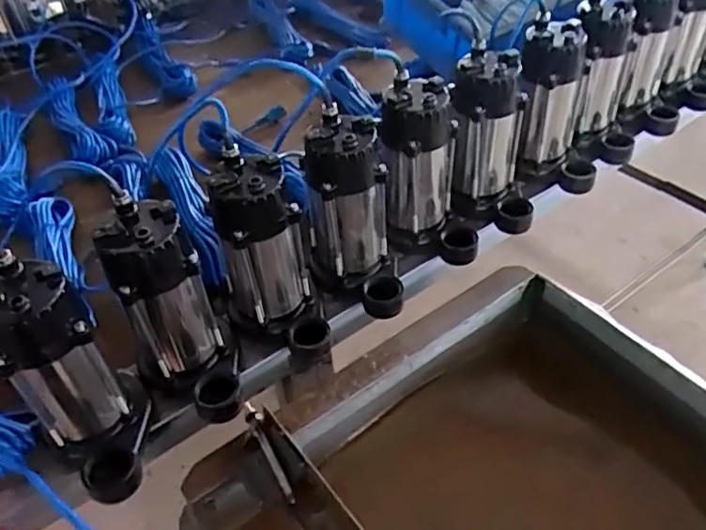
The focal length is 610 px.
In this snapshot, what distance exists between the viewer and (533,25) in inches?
36.52

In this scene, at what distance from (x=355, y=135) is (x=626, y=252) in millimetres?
1625

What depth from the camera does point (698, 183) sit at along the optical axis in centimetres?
197.3

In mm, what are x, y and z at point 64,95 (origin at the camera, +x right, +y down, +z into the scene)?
(-625, -367, 1318)

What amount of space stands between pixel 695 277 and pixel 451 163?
1.448 metres

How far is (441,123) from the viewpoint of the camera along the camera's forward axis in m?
0.793

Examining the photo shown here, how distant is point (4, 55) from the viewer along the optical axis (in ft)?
4.685

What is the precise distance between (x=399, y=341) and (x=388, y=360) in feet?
0.113

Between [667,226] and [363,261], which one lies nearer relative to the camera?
[363,261]

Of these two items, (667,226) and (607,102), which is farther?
(667,226)

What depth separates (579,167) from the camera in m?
1.010

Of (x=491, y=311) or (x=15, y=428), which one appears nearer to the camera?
(x=15, y=428)

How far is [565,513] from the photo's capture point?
2.492 feet

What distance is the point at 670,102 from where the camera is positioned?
1176mm

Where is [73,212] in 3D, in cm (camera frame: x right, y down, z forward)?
(-46.1, -8.6, 100.6)

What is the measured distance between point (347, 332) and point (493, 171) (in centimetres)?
34.2

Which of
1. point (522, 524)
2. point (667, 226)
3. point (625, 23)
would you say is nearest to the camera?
point (522, 524)

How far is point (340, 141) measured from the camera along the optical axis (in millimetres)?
740

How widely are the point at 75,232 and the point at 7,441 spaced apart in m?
0.449

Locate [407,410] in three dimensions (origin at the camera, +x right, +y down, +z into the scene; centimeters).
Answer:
(7.5, 19.7, 82.7)

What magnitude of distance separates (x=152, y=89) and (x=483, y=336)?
95.5 cm

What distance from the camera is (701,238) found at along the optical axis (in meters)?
1.939

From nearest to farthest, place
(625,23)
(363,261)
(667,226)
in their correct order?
(363,261) → (625,23) → (667,226)
